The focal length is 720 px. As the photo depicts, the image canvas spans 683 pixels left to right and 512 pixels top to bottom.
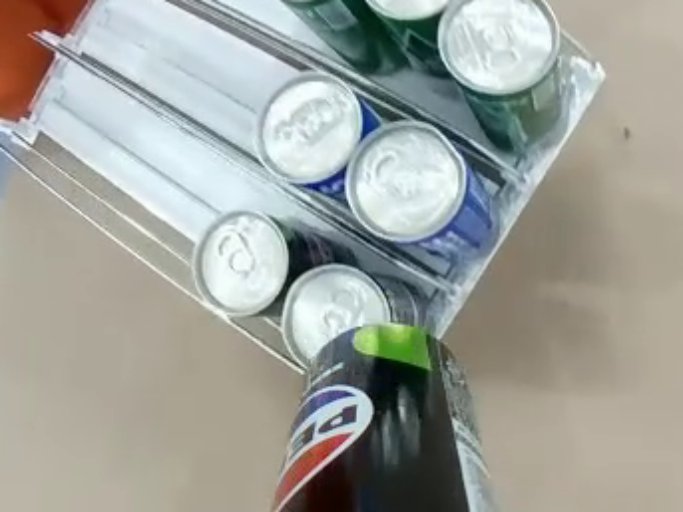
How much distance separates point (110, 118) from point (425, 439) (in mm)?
454

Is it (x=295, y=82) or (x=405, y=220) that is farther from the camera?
(x=295, y=82)

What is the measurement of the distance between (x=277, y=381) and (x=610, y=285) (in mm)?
222

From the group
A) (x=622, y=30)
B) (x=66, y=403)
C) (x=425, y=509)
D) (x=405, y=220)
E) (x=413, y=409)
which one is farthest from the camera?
(x=66, y=403)

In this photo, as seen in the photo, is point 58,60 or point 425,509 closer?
point 425,509

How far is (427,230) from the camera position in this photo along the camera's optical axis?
0.30m

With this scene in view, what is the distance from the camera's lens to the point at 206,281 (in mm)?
349

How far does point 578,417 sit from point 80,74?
444 millimetres

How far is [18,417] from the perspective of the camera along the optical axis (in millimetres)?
540

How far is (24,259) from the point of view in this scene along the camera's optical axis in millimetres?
547

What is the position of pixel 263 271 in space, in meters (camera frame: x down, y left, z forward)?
(0.007, 0.037, 0.340)

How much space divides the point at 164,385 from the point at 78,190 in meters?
0.17

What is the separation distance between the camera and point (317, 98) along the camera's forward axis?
1.049 ft

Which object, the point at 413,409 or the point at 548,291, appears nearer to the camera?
the point at 413,409

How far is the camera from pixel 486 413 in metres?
0.42

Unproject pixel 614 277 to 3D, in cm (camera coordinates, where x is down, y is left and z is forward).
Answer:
(1.1, -16.2, 40.6)

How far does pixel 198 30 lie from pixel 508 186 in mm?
252

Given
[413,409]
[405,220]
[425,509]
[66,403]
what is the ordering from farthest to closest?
[66,403] → [405,220] → [413,409] → [425,509]

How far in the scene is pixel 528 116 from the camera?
13.17 inches

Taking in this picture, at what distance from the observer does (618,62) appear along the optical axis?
1.359ft

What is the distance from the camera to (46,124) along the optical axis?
543 mm

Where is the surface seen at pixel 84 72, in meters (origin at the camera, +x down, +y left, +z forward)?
(-0.148, 0.204, 0.534)

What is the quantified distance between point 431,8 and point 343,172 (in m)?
0.08
